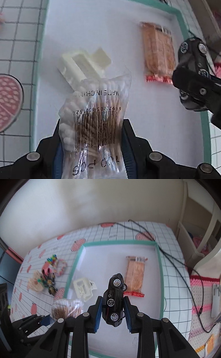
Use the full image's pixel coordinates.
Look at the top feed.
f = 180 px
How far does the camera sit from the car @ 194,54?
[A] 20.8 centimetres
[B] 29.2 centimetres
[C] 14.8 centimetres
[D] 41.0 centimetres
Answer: [C] 14.8 centimetres
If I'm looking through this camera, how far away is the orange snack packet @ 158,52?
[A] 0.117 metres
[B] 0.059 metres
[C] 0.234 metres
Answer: [C] 0.234 metres
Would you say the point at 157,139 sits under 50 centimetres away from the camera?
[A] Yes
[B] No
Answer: [A] Yes
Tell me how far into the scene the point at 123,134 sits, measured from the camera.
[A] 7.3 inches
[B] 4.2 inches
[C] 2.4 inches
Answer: [B] 4.2 inches
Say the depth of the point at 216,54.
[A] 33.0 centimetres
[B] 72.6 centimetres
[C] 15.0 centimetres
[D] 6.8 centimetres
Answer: [A] 33.0 centimetres
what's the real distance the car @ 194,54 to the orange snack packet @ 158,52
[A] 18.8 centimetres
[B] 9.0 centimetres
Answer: [B] 9.0 centimetres
